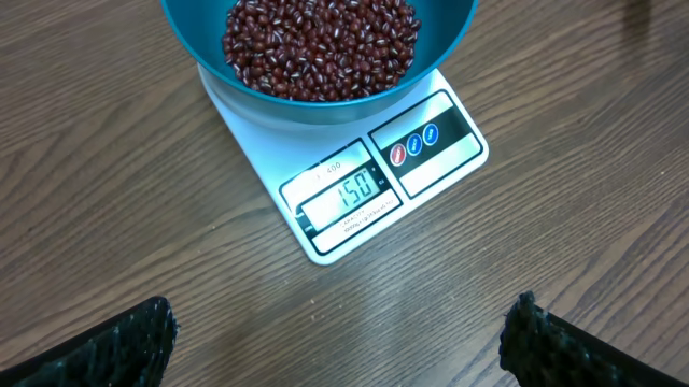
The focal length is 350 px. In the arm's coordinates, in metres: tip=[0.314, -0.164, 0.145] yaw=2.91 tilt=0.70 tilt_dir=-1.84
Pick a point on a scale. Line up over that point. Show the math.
Scale: at (350, 194)
Spot straight below the gripper: (337, 295)
Offset right in the picture ≈ 0.007 m
Offset up in the picture ≈ 0.069 m
Picture right, in the arm's axes = (cos(yaw), sin(yaw)) = (cos(2.91), sin(2.91)) = (-0.973, 0.230)
Picture up, in the arm's axes = (-sin(yaw), cos(yaw)) = (-0.230, -0.973)
Move = offset right × picture right + offset up × picture up = 0.007 × (-0.973, 0.230) + 0.069 × (-0.230, -0.973) = (-0.023, -0.066) m
Target = tip + move = (0.314, -0.164) + (-0.023, -0.066) = (0.291, -0.230) m
Length of the move = √((-0.023)² + (-0.066)²) = 0.070 m
Already lined up (within 0.02 m)? 0.070 ≥ 0.02, so no
